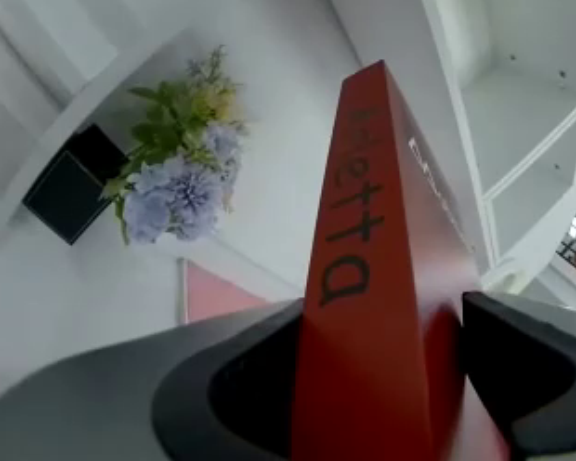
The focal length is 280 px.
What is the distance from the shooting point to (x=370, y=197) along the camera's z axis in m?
0.096

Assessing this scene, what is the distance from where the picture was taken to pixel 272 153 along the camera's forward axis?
1.627 feet

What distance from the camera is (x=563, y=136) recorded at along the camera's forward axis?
38.7 cm

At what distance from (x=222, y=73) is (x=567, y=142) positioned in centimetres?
71.1

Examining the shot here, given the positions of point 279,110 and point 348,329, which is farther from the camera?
point 279,110

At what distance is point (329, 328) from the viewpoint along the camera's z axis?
8.0 centimetres

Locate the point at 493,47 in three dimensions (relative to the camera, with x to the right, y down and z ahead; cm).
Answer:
(42.7, -39.3, 40.6)

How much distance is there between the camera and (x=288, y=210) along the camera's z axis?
0.594m

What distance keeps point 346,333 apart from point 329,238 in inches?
1.33

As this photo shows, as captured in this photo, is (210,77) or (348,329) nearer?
(348,329)

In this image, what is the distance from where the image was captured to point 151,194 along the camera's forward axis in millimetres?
268

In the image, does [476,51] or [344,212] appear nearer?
[344,212]

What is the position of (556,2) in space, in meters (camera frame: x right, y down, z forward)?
(0.397, -0.348, 0.203)

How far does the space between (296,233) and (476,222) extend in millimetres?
378

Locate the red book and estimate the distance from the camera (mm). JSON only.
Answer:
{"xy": [374, 300], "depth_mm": 76}

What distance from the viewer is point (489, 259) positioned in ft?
1.666

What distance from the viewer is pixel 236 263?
646 mm

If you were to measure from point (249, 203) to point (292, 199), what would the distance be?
0.084 metres
